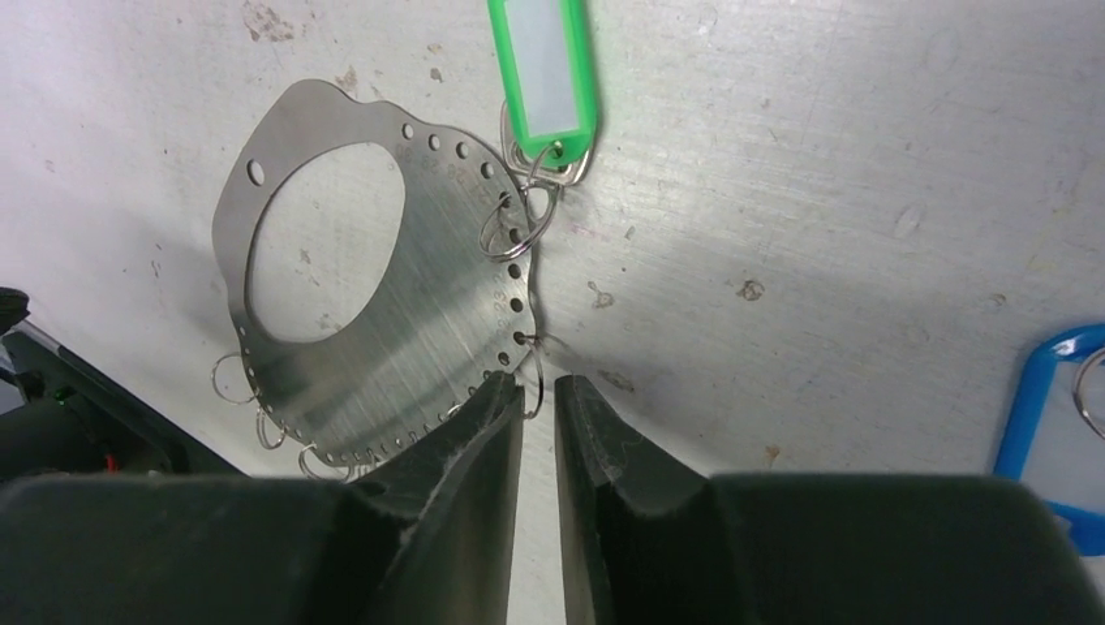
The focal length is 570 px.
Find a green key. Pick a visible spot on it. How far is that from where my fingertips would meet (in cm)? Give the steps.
Where the fingertips would meet: at (536, 381), depth ≈ 14.9 cm
Green key: at (541, 67), depth ≈ 12.6 cm
Forward = object depth − fingertip depth = 12.6 − 14.9 = -2.3 cm
Right of the fingertips ≈ 0.1 cm
Down from the fingertips ≈ -7.3 cm
Distance = √(forward² + right² + down²) = √((-2.3)² + 0.1² + (-7.3)²) = 7.7 cm
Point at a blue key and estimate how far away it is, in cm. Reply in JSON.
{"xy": [1044, 431], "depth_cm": 10.6}
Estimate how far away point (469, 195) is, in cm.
15.4
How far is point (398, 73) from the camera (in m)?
0.151
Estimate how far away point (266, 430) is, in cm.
26.8
